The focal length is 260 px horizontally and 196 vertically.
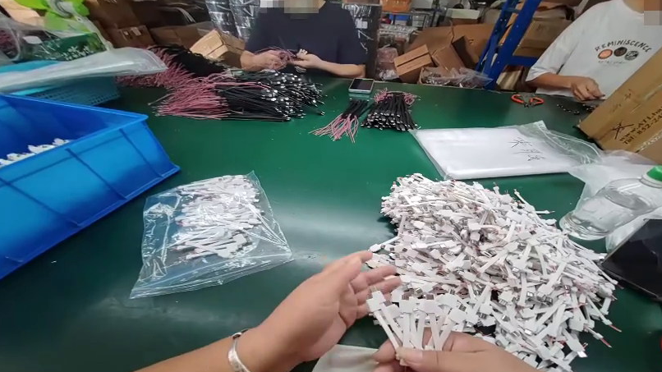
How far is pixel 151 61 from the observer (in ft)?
2.42

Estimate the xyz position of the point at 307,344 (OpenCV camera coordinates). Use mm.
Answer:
(-18, 165, 182)

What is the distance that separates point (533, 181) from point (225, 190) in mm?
597

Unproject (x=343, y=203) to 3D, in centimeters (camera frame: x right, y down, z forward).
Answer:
(3.9, 6.8, 72.5)

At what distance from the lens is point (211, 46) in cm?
250.9

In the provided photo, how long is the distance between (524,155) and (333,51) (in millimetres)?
946

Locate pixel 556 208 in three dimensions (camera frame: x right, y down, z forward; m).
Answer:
(0.407, 0.053, 0.426)

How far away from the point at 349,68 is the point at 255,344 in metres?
1.19

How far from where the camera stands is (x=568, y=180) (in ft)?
1.65

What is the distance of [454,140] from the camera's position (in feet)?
1.97

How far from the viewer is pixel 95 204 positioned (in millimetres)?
411

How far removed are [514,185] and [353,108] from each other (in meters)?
0.51

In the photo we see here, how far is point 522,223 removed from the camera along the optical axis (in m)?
0.31

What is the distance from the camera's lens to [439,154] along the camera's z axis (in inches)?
21.88

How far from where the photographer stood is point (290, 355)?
0.17 meters

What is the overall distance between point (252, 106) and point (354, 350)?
2.471 feet

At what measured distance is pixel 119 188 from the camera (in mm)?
435

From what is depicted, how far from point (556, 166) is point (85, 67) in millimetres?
1111
